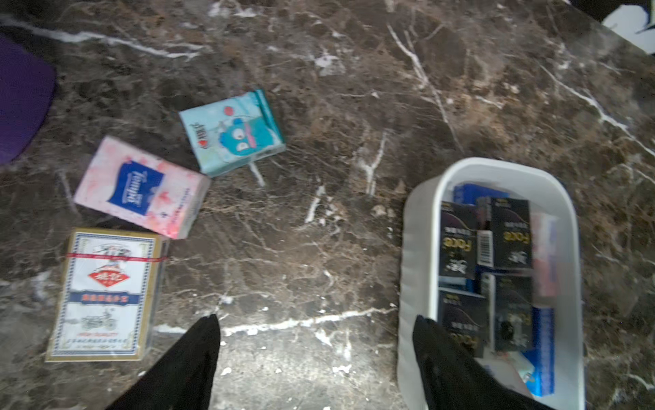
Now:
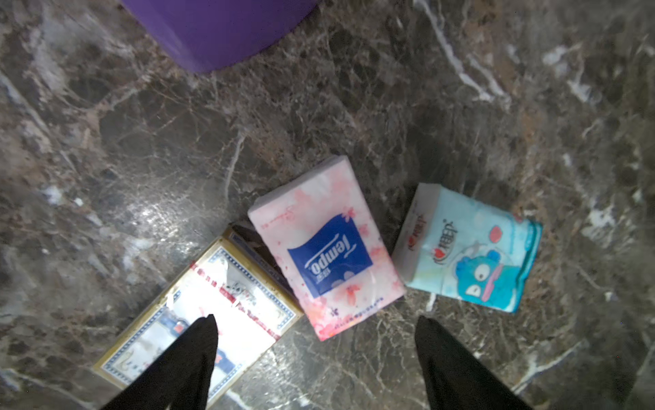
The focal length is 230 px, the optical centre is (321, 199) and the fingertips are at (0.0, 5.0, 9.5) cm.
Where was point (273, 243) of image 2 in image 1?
[97, 204]
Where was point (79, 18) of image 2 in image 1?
out of view
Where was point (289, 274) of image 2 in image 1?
[121, 214]
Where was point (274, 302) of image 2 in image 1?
[132, 240]
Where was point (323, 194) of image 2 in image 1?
[104, 160]
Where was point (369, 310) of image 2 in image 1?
[185, 199]
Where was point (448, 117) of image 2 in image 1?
[179, 79]
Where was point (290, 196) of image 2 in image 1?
[88, 174]
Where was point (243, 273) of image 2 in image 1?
[100, 237]
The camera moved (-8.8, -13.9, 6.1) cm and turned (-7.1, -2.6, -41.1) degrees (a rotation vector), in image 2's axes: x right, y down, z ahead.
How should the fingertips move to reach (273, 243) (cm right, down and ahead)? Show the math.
In image 1: (97, 204)
Lens distortion: small
Corrected for the turn = (97, 204) rotated by (7.1, 2.6, 41.1) degrees = (167, 32)
Disparity in y = 32 - 243 = -211 px
Pixels from centre = 32 - 199 = -167 px
Depth = (focal length × move down - pixels from centre × move ahead) / disparity = (230 × (-13.9) - (-167) × 6.1) / (-211) = (-3197 - (-1018.7)) / (-211) = -2178.3 / (-211) = 10.3 cm
Right of the camera = (x - centre x) × depth / focal length = (273 - 321) × 10.3 / 230 = -2.1 cm
Down from the camera = (y - centre y) × depth / focal length = (243 - 199) × 10.3 / 230 = 2.0 cm
From the fingertips = (right, down, depth) - fingertips = (-2.1, 2.0, 10.3) - (0.0, 5.0, 9.5) = (-2.1, -3.0, 0.8) cm
Between the fingers? no
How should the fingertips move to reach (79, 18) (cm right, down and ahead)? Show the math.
In image 1: out of view, so can't triangulate
Depth by eye ≈ 10.2 cm
Right of the camera ≈ -10.8 cm
Down from the camera ≈ -7.6 cm
From the fingertips = (right, down, depth) - fingertips = (-10.8, -7.6, 10.2) - (0.0, 5.0, 9.5) = (-10.8, -12.6, 0.7) cm
Between the fingers? no
